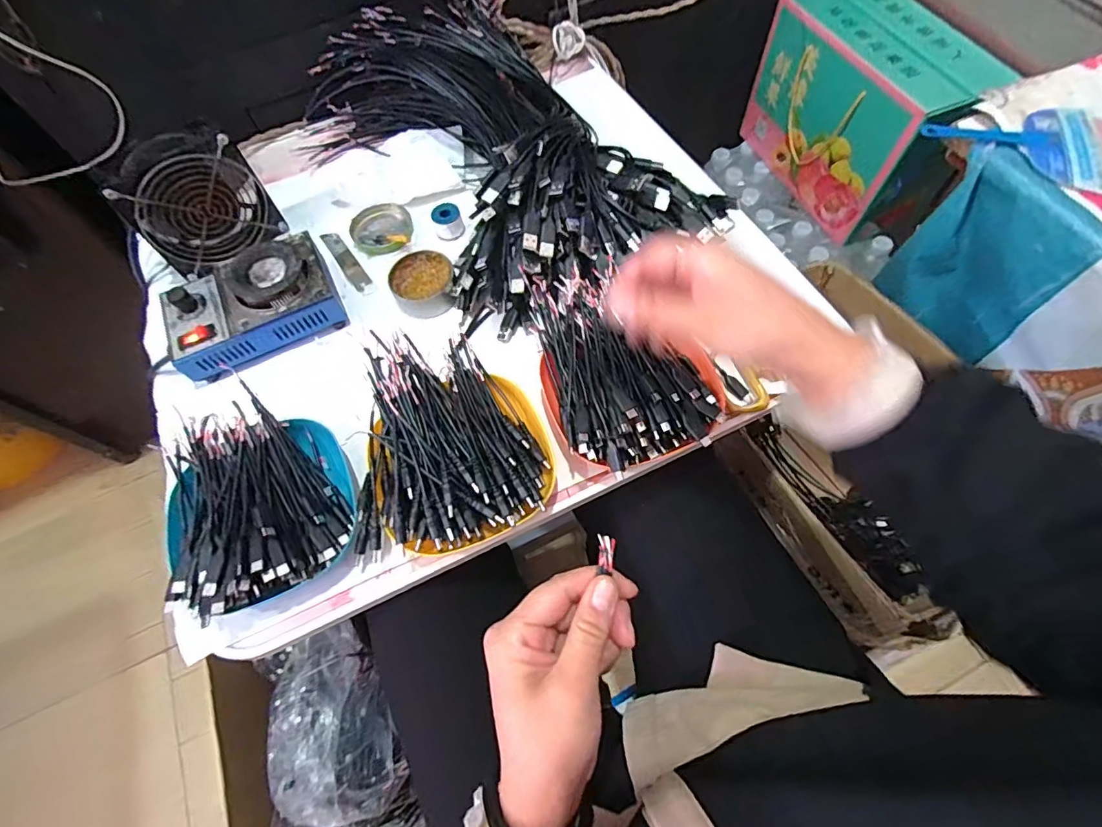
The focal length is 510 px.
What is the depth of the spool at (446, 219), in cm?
54.5
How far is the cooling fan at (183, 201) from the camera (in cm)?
50.4
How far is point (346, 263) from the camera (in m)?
0.544
